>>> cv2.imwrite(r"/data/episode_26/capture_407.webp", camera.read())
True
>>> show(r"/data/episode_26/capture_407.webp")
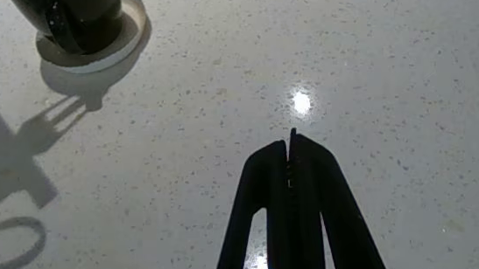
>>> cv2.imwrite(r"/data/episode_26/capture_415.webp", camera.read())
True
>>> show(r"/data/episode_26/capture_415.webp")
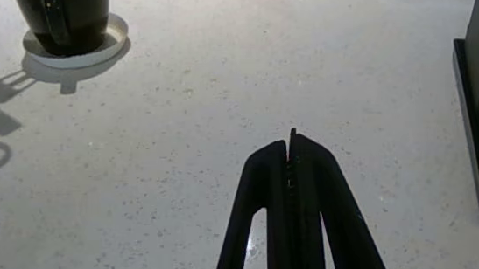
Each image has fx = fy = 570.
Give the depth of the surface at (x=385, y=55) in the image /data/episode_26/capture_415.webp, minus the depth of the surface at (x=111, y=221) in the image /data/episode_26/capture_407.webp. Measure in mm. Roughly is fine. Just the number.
123
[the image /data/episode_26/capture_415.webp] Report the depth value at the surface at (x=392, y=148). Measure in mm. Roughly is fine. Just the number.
428
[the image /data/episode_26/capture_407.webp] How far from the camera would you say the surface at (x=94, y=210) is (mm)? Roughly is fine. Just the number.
408
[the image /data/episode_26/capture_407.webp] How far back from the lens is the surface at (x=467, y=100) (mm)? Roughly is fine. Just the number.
401
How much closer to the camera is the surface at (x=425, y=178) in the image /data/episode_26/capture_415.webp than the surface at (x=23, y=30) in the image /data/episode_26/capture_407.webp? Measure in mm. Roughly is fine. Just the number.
131
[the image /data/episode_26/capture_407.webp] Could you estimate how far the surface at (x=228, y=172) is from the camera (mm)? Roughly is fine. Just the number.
404
